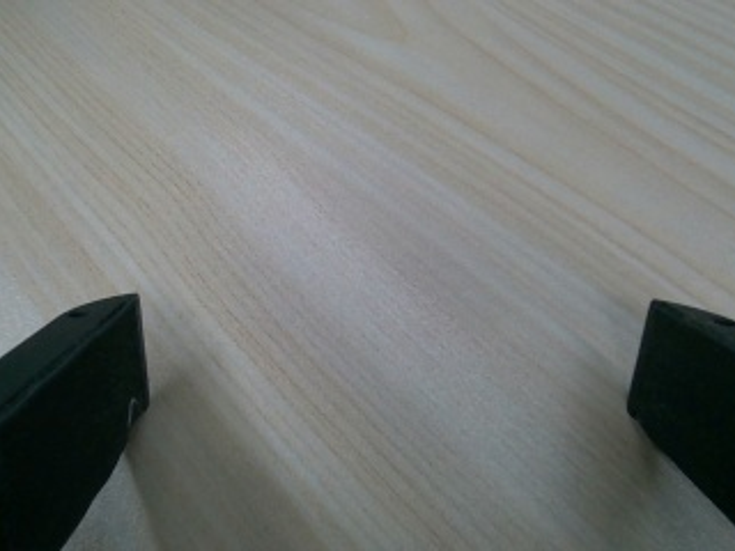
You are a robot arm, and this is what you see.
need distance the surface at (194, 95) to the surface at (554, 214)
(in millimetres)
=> Looks like 98 mm.
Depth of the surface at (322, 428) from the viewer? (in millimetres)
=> I'd say 94 mm.
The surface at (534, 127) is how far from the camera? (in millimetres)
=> The surface at (534, 127) sits about 132 mm away.
